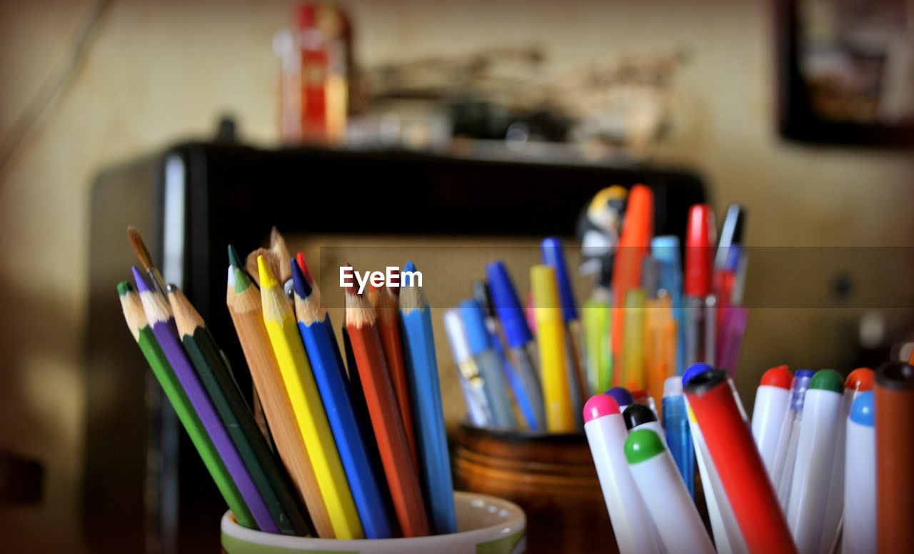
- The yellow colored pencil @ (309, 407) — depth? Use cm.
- 35 centimeters
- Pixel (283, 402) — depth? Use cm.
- 36 centimeters
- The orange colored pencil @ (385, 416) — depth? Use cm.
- 36 centimeters
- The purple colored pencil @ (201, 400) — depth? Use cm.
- 35 centimeters
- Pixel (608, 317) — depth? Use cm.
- 49 centimeters
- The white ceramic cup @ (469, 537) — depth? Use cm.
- 35 centimeters
